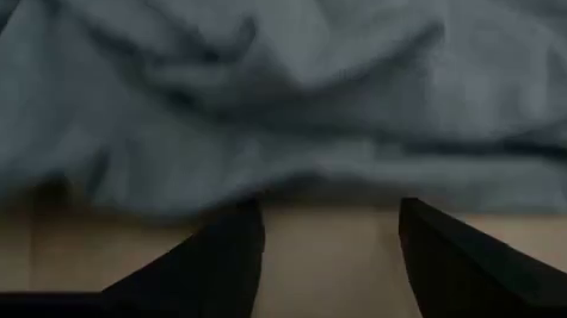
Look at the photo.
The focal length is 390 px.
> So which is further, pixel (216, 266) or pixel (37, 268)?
pixel (37, 268)
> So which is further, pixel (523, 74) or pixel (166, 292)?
pixel (523, 74)
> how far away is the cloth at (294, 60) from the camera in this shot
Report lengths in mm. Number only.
98
